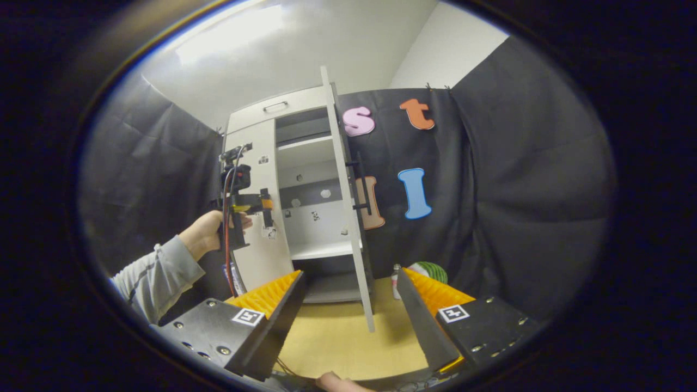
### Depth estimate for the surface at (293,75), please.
Around 73.1 cm.

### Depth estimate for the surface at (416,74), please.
Around 59.1 cm.

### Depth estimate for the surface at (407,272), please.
Around 13.1 cm.

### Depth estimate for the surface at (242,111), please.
Around 24.4 cm.

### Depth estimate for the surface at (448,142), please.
Around 37.5 cm.

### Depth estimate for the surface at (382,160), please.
Around 40.3 cm.

